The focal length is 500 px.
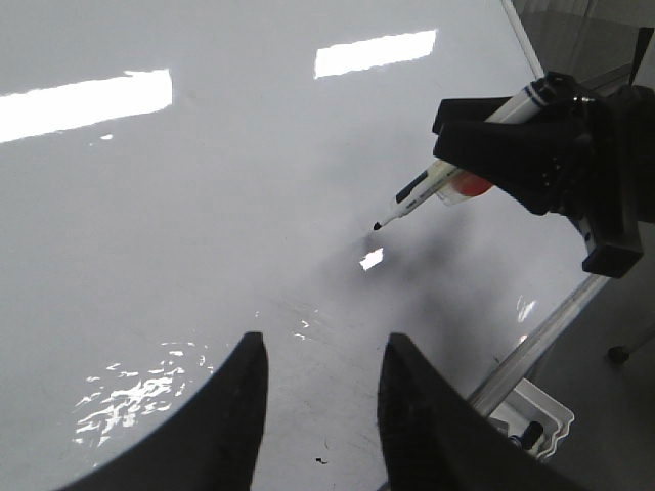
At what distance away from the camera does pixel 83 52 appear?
26.6cm

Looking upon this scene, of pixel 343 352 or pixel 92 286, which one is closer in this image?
pixel 92 286

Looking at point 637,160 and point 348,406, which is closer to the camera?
point 637,160

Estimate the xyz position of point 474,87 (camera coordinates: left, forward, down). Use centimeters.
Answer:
(-13.9, 48.3, -13.1)

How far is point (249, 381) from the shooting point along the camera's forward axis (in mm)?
93

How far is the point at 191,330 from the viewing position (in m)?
0.27

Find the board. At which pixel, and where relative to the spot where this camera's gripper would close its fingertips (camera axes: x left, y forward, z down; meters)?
(206, 205), offset (0.069, 0.171, -0.044)

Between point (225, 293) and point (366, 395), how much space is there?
0.373 feet

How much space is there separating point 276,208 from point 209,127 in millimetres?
63

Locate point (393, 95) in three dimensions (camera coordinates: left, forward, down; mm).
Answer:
(-53, 409, -105)

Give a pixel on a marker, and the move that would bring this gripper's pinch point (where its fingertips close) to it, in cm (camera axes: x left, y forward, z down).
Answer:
(420,188), offset (-5.9, 20.2, -5.6)

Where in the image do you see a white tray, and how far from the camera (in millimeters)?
(554,407), 606 millimeters

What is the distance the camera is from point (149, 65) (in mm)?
287

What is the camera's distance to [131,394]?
243 mm

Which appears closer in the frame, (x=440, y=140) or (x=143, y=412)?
(x=143, y=412)

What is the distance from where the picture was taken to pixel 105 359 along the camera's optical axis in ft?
0.79

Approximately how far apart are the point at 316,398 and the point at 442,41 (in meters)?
0.34

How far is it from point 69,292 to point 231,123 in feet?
0.44

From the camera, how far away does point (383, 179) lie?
37.6 cm

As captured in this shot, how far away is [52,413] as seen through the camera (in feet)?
0.73
